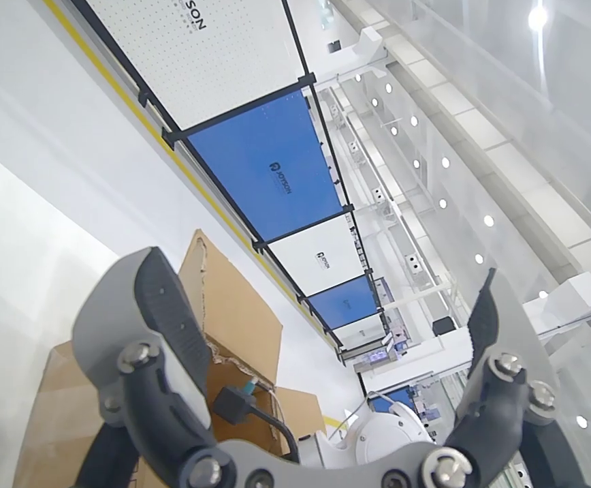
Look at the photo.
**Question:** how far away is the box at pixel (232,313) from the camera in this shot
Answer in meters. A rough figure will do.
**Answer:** 0.50m.

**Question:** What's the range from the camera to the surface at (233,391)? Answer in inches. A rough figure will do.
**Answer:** 14in.

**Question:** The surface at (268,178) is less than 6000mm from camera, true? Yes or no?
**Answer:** Yes.

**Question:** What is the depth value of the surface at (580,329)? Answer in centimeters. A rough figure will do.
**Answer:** 667cm.

